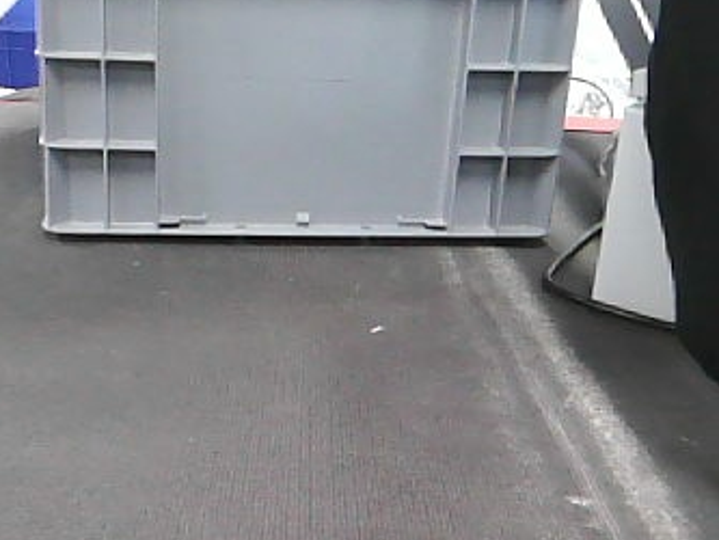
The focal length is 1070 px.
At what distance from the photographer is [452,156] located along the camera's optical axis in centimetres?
83.1

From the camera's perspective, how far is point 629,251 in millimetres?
701

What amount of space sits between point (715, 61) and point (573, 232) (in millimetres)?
480

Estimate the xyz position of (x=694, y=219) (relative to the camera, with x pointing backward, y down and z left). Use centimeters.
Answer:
(-44.7, -2.0, -13.4)

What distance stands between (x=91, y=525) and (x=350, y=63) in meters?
0.47

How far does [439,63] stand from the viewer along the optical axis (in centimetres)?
81.4

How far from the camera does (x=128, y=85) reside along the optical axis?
78.1 centimetres

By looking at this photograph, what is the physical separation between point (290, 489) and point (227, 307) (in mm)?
241

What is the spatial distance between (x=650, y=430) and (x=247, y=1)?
1.393 feet

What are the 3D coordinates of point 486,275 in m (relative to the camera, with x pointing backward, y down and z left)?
(-0.780, 0.004, -0.091)

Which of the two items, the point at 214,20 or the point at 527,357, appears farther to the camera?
the point at 214,20

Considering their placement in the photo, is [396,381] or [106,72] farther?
[106,72]

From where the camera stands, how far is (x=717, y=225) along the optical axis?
42.7 centimetres

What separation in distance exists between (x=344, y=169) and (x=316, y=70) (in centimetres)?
7.7

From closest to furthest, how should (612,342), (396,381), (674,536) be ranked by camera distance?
1. (674,536)
2. (396,381)
3. (612,342)

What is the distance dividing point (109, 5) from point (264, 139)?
0.481 ft

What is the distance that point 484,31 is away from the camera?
2.655 ft

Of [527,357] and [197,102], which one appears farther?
[197,102]

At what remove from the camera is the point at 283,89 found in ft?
2.63

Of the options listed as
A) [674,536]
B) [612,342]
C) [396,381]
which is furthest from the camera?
[612,342]

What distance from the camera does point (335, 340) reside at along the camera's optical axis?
649 millimetres

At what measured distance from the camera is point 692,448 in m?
0.53

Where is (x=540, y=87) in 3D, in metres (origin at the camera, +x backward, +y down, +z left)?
(-0.825, -0.136, -0.134)
